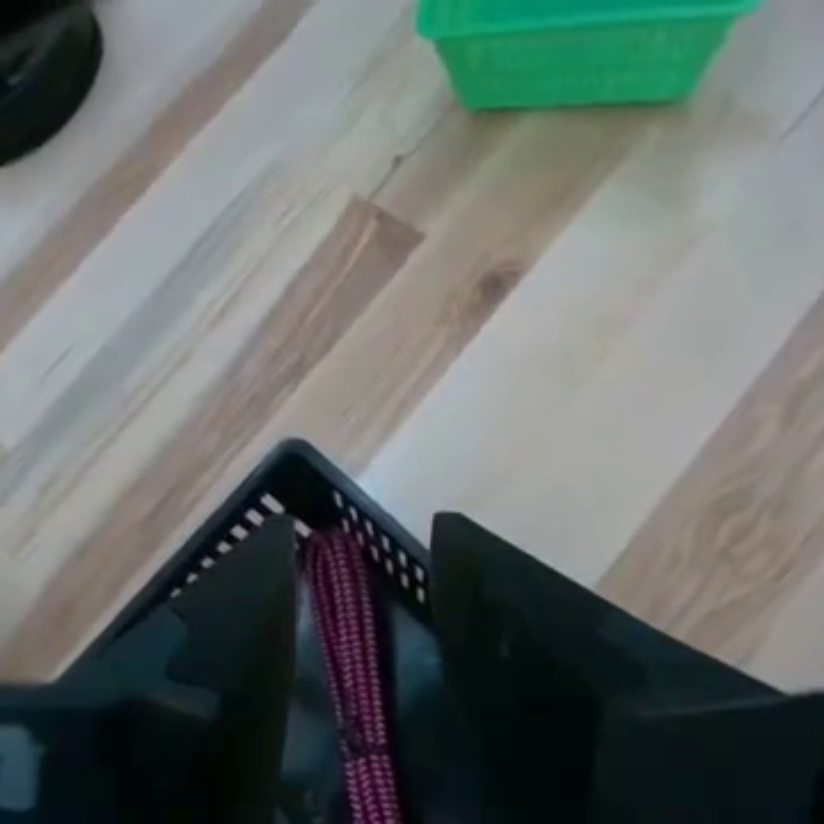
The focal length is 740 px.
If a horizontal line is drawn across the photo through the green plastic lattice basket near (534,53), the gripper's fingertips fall below it.
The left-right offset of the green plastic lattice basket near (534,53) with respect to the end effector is 75 mm right.
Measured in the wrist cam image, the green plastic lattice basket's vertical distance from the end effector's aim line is 90 mm up.
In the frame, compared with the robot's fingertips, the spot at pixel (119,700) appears lower.
